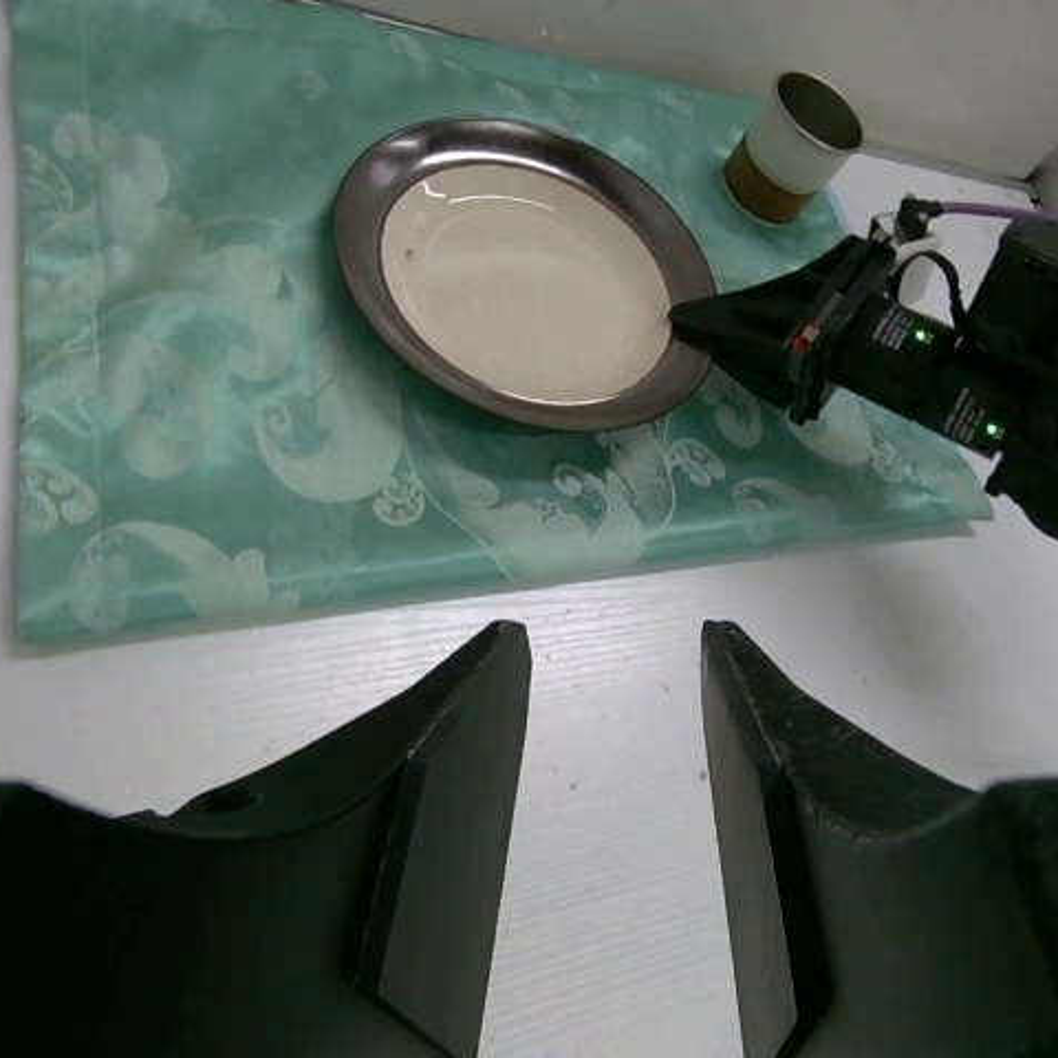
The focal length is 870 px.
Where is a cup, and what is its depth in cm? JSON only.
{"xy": [805, 131], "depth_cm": 57.7}
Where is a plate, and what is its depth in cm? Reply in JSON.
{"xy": [512, 258], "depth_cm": 50.6}
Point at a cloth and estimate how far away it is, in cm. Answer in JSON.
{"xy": [236, 457], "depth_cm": 39.0}
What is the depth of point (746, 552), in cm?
50.7
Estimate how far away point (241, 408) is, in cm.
40.1
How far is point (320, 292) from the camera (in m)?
0.44
